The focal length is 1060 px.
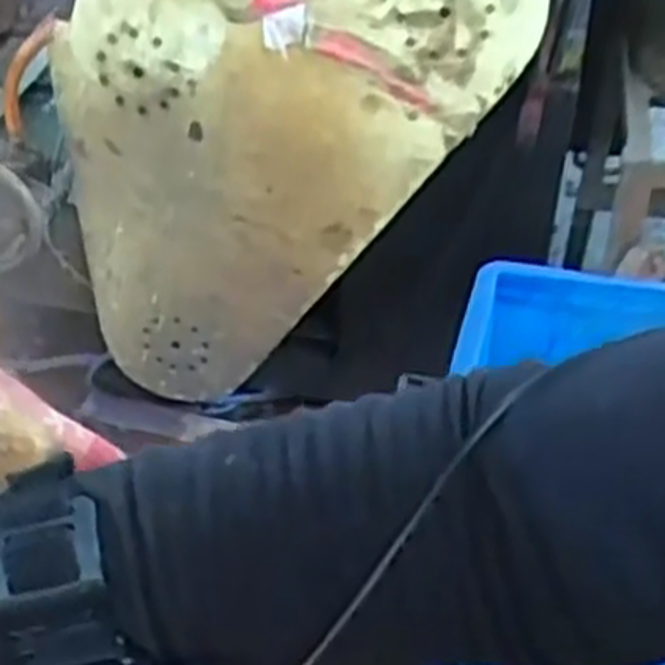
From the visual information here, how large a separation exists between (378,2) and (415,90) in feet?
0.351

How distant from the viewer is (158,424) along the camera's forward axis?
182.6 centimetres

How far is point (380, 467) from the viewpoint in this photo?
0.310 metres

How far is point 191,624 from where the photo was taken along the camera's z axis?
310mm

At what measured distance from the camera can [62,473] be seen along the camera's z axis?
32.1 cm

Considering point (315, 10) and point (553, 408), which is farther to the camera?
point (315, 10)

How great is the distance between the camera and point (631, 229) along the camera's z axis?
1494mm

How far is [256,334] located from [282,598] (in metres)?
1.289

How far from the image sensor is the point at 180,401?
171.9 centimetres

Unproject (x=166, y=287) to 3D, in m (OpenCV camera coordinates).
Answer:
(-0.243, -0.065, 1.548)

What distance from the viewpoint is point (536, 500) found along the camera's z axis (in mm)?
301

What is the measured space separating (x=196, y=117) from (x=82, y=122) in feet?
0.563

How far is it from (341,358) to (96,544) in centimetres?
160.5

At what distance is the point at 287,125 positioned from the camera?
1.349 m

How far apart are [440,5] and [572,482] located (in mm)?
1041

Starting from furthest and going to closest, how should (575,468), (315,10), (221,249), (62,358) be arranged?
(62,358), (221,249), (315,10), (575,468)

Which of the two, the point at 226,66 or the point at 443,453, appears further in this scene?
the point at 226,66

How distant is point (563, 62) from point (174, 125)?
52.6 cm

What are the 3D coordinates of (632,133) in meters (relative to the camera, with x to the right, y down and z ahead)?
(0.465, -0.307, 1.764)

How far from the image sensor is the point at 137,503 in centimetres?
31.1

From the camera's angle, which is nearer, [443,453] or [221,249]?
[443,453]

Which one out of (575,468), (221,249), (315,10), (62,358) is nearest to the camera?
(575,468)

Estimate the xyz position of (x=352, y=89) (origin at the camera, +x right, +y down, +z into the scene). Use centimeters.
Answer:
(2.1, -28.8, 131.3)
